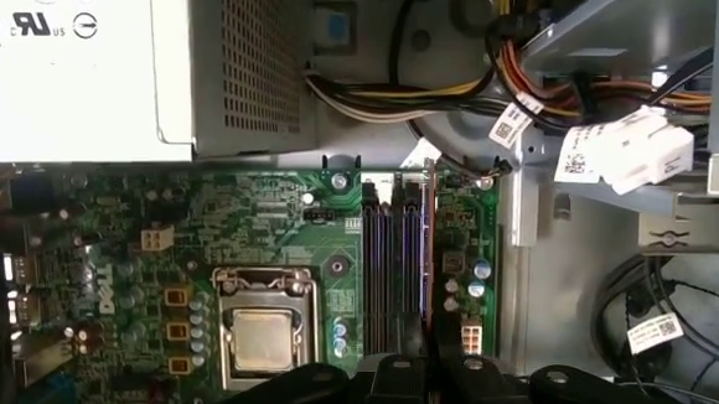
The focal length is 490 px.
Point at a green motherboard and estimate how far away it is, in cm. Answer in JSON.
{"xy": [130, 217], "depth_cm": 24.9}
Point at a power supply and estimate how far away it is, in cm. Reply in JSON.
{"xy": [92, 19], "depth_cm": 9.9}
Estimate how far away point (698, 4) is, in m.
0.115
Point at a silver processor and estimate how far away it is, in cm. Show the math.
Location: (263, 338)
Edges: (262, 309), (262, 372)
Size in the image = 372 - 309 = 63 px
True size ~ 3.4 cm
Depth = focal length * true size / size in the image = 490 * 3.4 / 63 = 26.4 cm
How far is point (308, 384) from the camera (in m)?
0.108
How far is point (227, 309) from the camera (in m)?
0.249
